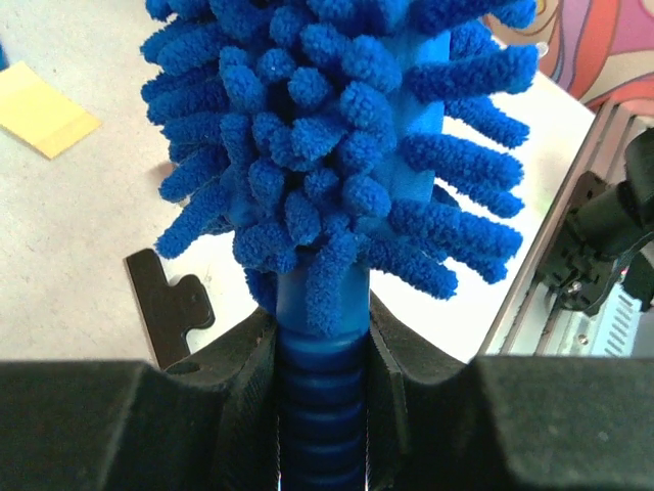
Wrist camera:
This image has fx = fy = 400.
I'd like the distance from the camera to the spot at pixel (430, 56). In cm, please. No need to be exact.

8 cm

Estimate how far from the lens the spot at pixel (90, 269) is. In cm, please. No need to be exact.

28 cm

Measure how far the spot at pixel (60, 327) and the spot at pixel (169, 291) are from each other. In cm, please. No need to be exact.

7 cm

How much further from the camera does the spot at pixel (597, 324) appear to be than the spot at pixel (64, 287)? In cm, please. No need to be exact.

13 cm

